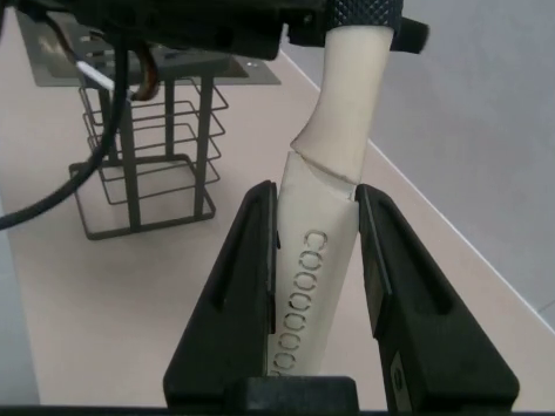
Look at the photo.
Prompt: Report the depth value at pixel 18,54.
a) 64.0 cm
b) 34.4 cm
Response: a) 64.0 cm

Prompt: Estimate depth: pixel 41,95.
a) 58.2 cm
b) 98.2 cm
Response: a) 58.2 cm

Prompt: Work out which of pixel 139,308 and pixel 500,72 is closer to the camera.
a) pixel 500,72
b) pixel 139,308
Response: b) pixel 139,308

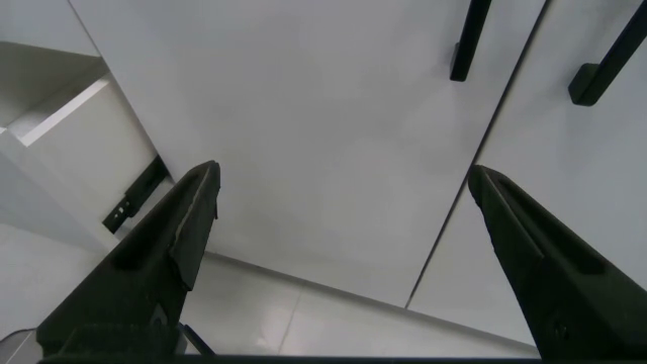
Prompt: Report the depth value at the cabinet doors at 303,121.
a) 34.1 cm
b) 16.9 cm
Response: a) 34.1 cm

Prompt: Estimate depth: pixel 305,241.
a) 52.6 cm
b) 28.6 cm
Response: a) 52.6 cm

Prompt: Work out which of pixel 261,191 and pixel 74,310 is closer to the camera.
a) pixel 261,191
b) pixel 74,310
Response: b) pixel 74,310

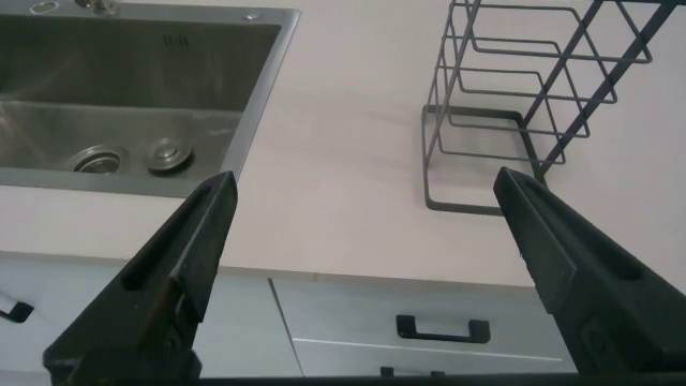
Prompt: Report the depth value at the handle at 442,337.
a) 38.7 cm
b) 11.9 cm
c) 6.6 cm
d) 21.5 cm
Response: a) 38.7 cm

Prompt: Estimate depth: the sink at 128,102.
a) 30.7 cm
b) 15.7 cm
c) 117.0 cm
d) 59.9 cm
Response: d) 59.9 cm

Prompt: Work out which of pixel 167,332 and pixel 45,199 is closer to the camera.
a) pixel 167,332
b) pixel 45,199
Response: a) pixel 167,332

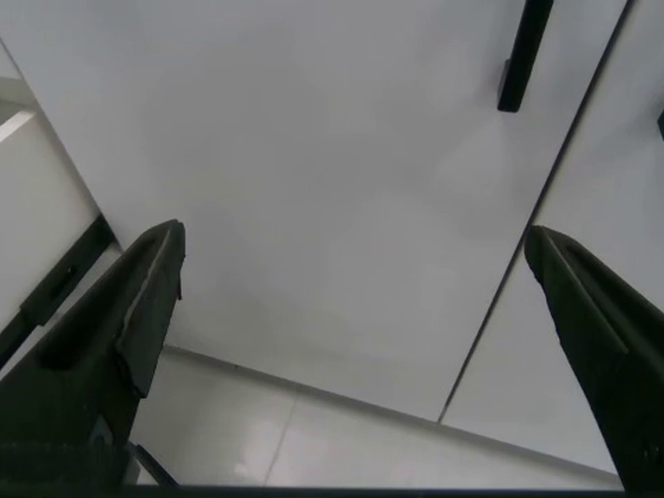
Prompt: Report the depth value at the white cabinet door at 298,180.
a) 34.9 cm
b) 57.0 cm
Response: a) 34.9 cm

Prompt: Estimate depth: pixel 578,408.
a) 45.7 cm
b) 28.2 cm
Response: a) 45.7 cm

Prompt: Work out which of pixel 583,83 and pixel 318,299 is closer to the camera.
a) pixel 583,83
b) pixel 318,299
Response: a) pixel 583,83

